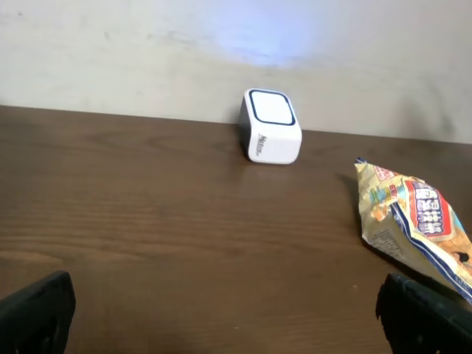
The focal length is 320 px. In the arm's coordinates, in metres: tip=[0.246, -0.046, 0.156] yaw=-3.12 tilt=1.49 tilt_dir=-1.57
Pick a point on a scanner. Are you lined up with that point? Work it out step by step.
Scanner: at (271, 125)
Spot straight below the gripper: below the image
Gap right in the image ≈ 0.094 m
Gap up in the image ≈ 0.411 m
Image right, in the arm's axes = (cos(yaw), sin(yaw)) = (cos(-3.12), sin(-3.12)) = (-1.000, -0.022)
Image up, in the arm's axes = (-sin(yaw), cos(yaw)) = (0.022, -1.000)
Move = gap right * image right + gap up * image up = 0.094 * (-1.000, -0.022) + 0.411 * (0.022, -1.000) = (-0.085, -0.413) m
New position = tip + move = (0.246, -0.046) + (-0.085, -0.413) = (0.161, -0.459) m
Distance to move = sqrt((-0.085)^2 + (-0.413)^2) = 0.422 m
Lined up (within 0.02 m)? 0.422 >= 0.02, so no
